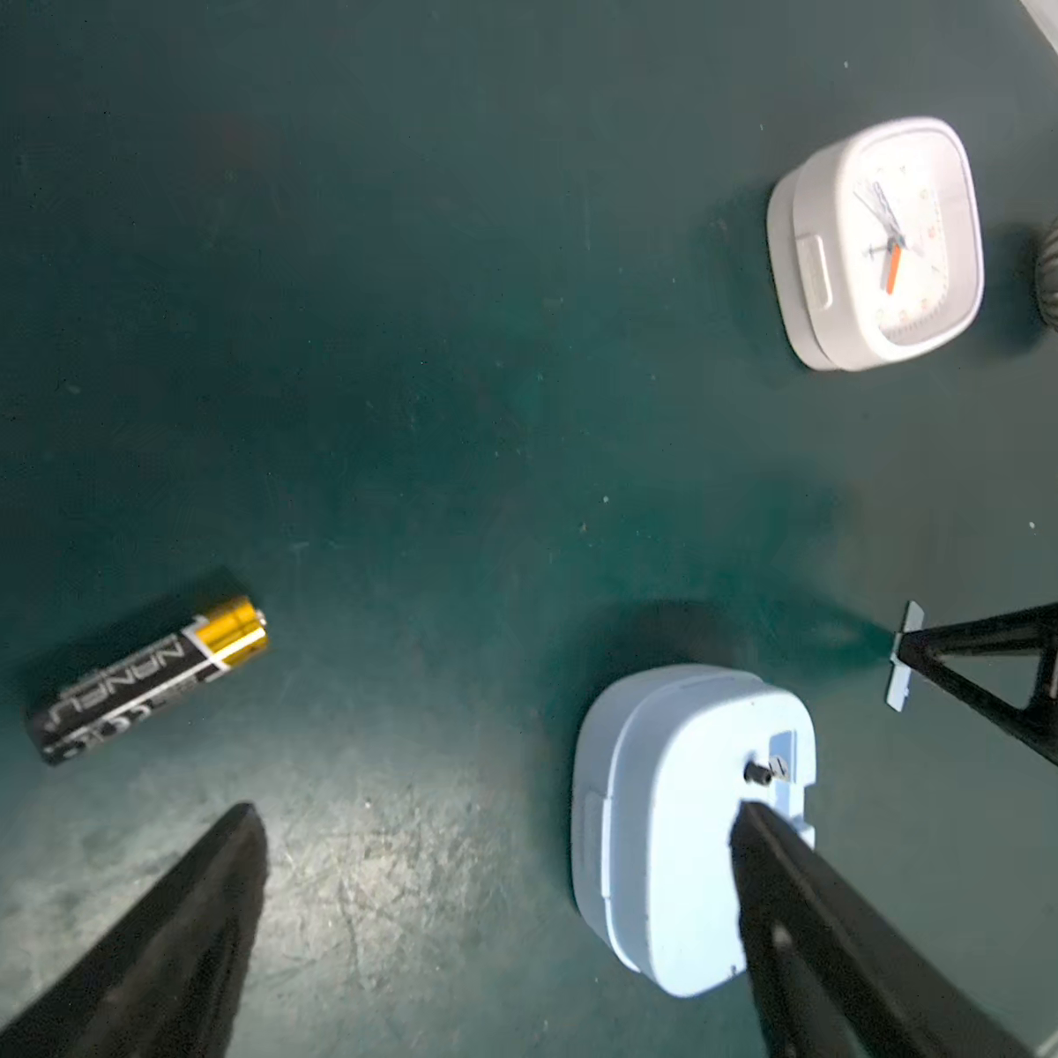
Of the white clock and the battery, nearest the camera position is the battery.
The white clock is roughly 9cm across.
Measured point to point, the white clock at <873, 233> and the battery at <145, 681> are 29cm apart.
